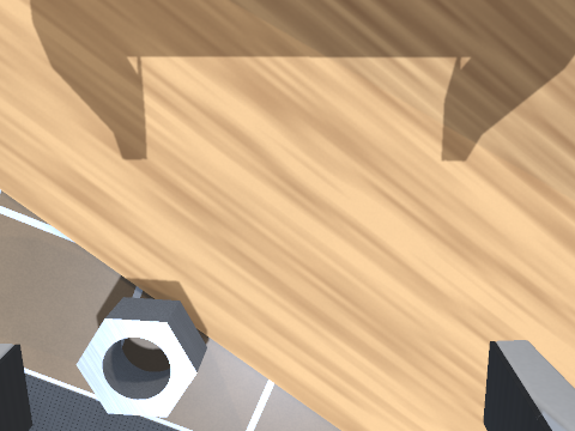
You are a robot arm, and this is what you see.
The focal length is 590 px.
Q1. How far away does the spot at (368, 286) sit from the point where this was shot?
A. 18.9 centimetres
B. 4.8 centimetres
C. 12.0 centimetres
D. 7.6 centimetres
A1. A

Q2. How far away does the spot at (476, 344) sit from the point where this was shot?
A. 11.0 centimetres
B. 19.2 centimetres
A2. B

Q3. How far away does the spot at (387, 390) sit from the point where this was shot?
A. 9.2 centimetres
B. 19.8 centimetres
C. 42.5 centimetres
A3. B

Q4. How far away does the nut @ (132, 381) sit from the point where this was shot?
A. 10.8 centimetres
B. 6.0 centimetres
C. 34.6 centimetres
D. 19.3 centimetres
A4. D

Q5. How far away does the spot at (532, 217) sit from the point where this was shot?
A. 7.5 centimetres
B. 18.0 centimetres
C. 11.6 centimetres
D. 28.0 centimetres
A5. B

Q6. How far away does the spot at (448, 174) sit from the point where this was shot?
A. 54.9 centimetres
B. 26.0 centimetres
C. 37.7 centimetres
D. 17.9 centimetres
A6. D

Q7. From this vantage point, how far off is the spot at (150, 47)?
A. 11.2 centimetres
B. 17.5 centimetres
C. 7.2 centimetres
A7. B

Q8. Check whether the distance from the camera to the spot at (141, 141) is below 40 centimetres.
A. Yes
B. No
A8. A

